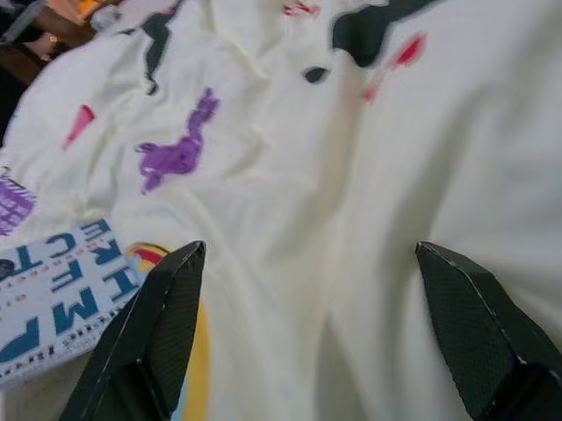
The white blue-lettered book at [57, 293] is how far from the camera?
278 millimeters.

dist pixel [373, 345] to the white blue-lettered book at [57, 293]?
264 millimeters.

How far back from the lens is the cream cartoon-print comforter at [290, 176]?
188 millimeters.

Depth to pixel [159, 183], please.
280 millimeters.

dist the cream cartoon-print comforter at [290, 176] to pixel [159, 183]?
136 millimeters.

